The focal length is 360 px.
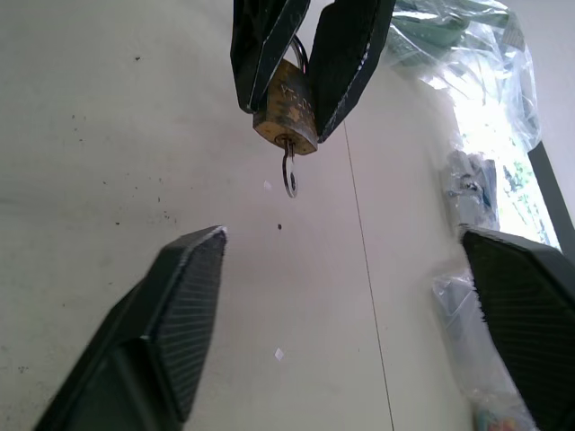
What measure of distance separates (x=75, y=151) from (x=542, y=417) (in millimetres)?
176

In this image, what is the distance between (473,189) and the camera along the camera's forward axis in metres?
0.405

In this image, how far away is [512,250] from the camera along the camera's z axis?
75 mm

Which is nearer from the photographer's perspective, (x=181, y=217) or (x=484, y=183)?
(x=181, y=217)

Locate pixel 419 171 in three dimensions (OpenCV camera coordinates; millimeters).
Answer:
(161, -52, 419)

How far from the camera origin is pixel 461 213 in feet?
1.319

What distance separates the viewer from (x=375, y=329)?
0.274m

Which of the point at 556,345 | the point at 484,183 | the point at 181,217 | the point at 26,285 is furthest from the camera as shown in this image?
the point at 484,183

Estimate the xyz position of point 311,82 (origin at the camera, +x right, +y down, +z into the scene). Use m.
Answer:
(0.009, -0.046, 0.119)

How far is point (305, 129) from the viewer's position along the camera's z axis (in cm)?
10.9

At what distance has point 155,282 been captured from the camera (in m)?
0.066

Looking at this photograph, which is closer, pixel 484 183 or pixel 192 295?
pixel 192 295

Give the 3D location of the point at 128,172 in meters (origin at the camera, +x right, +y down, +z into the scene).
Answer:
(-0.074, -0.020, 0.164)

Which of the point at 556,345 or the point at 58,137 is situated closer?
the point at 556,345

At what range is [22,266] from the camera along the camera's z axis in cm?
12.0

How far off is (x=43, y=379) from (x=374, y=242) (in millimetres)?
253

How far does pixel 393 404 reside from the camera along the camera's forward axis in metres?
0.261

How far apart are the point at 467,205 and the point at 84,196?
0.390 meters

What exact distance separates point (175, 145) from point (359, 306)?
0.583 feet

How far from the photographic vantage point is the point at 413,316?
12.27 inches

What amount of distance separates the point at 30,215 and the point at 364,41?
0.131 m

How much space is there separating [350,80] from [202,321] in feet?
0.271

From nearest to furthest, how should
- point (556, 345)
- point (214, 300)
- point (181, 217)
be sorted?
point (556, 345) < point (214, 300) < point (181, 217)
